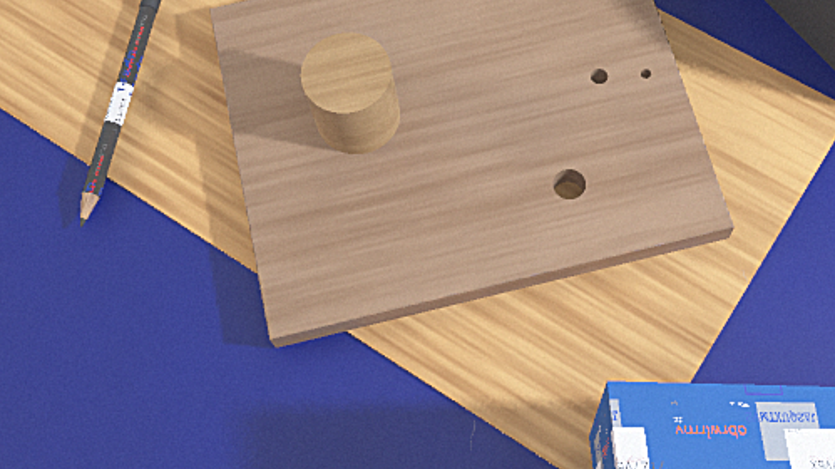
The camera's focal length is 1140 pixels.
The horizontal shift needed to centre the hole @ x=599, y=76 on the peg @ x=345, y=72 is 0.106m.
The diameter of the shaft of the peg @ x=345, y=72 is 0.037m.
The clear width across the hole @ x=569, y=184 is 0.014m.
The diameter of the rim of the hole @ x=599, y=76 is 0.008m.
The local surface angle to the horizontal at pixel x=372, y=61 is 0°.
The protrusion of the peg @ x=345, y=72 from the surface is 0.039m.
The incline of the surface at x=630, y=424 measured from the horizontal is 26°.
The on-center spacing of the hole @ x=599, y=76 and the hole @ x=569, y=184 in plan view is 0.053m.
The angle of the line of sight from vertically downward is 21°.
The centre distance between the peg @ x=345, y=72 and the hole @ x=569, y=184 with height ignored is 0.096m.
